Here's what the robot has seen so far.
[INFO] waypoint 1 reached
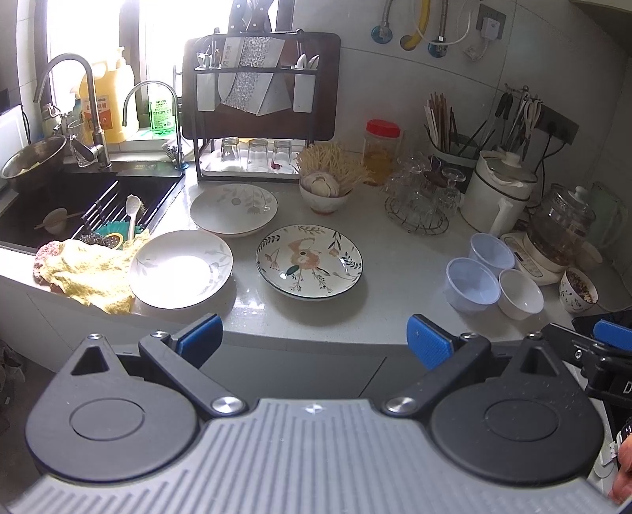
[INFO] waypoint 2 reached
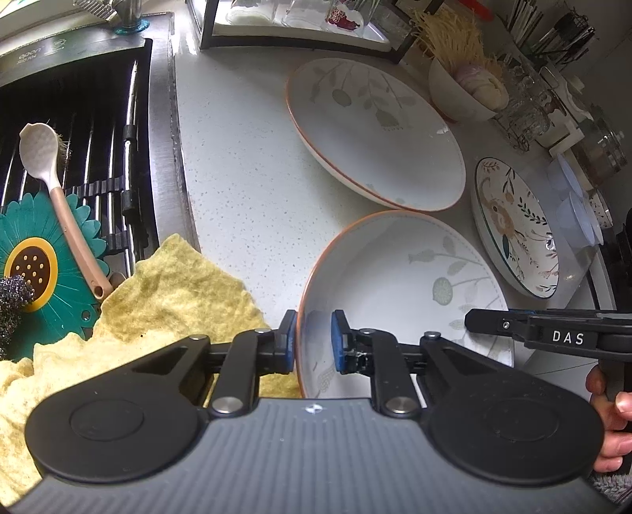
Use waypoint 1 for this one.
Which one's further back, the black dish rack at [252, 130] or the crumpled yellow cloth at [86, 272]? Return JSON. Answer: {"answer": "black dish rack"}
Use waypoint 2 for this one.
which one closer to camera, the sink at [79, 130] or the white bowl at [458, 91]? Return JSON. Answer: {"answer": "sink"}
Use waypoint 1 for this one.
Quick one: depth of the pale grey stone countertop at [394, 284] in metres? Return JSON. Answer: {"answer_m": 0.533}
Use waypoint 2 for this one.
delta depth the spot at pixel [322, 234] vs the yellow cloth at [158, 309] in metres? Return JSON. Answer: {"answer_m": 0.056}
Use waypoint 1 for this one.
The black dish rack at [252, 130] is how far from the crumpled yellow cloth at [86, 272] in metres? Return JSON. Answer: {"answer_m": 0.514}
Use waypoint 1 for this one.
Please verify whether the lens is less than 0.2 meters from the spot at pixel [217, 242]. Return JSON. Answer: {"answer": false}
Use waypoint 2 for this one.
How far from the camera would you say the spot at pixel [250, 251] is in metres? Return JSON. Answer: {"answer_m": 0.189}
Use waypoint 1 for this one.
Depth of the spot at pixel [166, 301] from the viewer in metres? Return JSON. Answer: {"answer_m": 0.439}
